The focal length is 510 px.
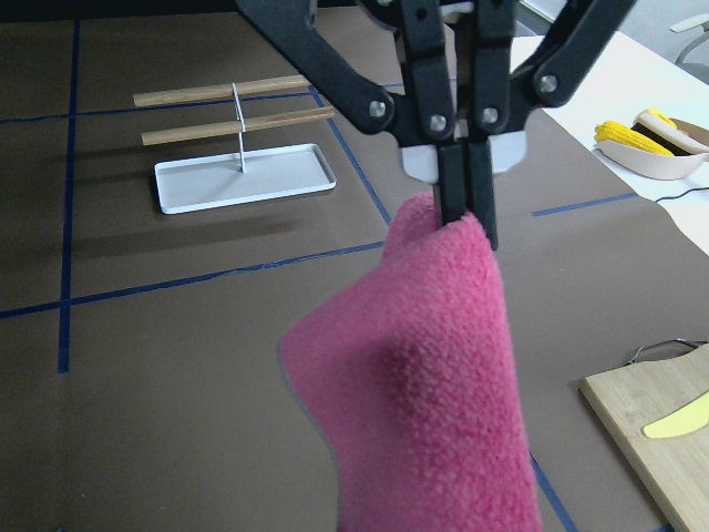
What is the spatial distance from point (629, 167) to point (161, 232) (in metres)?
0.863

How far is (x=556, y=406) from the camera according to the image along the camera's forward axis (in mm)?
512

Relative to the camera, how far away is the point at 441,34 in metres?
0.151

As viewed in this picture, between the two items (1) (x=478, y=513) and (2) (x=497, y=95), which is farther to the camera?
(2) (x=497, y=95)

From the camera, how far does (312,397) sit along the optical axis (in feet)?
0.583

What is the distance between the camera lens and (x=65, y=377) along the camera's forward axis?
1.610 ft

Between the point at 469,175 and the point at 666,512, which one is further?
the point at 666,512

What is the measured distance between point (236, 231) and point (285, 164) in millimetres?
159

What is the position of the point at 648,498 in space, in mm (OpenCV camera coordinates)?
(260, 208, 453)

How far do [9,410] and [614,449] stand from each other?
1.841 feet

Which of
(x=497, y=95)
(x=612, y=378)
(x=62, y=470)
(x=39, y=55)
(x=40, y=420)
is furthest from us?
(x=39, y=55)

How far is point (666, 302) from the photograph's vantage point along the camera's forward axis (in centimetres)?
62.9

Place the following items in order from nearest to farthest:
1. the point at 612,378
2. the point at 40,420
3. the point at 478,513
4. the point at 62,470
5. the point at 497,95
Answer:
1. the point at 478,513
2. the point at 497,95
3. the point at 62,470
4. the point at 40,420
5. the point at 612,378

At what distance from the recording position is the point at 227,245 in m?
0.633

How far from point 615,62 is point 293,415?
129.2 centimetres

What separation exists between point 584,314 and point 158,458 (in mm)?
480

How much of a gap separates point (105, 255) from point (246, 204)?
0.185 meters

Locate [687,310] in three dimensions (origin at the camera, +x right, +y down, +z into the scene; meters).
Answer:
(0.403, 0.057, 0.621)

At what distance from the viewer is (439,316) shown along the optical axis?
15.5 cm

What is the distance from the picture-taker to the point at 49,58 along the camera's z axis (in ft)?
3.073

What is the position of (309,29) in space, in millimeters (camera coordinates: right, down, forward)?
(-14, -70, 152)

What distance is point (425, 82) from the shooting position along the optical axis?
15.7 cm

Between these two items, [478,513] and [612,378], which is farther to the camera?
[612,378]
